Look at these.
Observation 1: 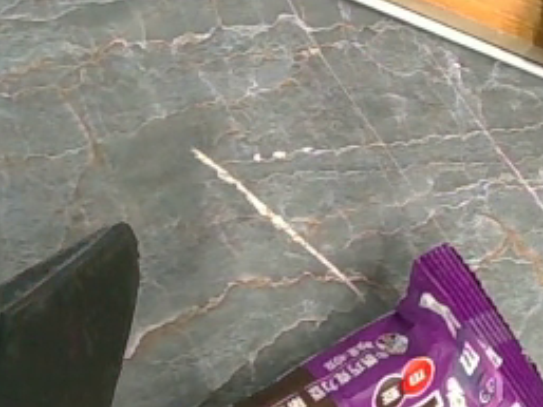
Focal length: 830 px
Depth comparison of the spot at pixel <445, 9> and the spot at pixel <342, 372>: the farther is the spot at pixel <445, 9>.
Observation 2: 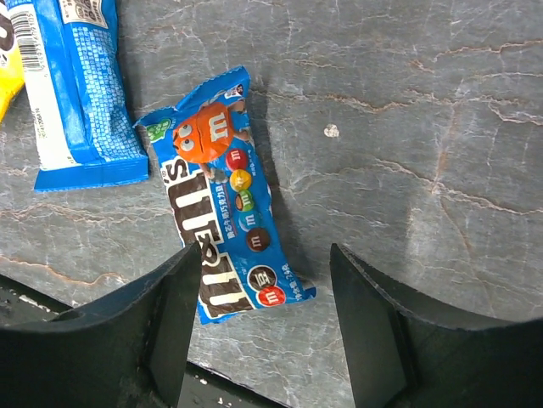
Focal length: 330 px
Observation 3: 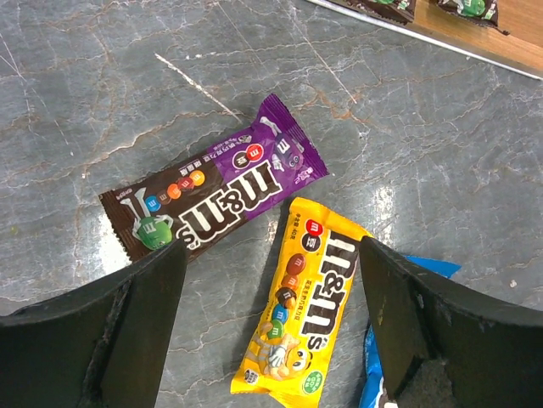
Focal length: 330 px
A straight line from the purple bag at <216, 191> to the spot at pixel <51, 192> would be 9.5 cm long.
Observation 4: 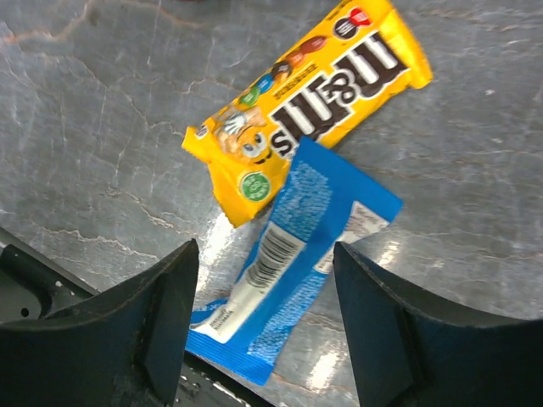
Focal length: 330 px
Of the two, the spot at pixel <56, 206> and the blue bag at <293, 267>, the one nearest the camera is the blue bag at <293, 267>.
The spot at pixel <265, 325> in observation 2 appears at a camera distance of 18.2 cm.
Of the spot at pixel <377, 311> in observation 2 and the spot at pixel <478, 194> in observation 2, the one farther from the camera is the spot at pixel <478, 194> in observation 2.
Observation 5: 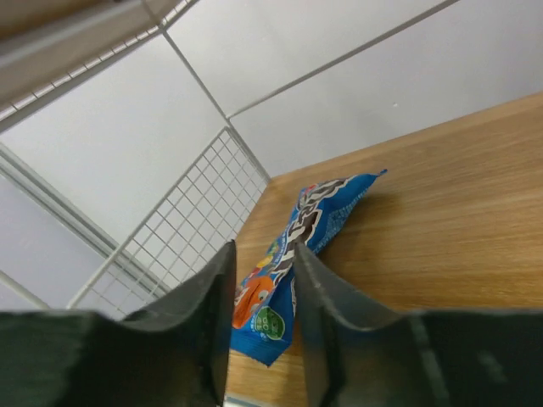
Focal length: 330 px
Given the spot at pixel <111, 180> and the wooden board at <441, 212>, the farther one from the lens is the spot at pixel <111, 180>.
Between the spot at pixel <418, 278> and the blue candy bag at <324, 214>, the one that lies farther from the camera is the blue candy bag at <324, 214>.
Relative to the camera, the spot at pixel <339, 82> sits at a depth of 39.5 cm.
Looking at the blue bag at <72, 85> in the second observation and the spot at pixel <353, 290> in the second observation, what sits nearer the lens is the spot at pixel <353, 290> in the second observation.
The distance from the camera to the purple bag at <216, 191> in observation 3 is 20.0 cm.
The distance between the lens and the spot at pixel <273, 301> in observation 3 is 21.2 cm.
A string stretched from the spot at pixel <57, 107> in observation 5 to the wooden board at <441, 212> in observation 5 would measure 55.2 cm.
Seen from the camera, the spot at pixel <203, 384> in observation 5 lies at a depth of 6.1 cm.
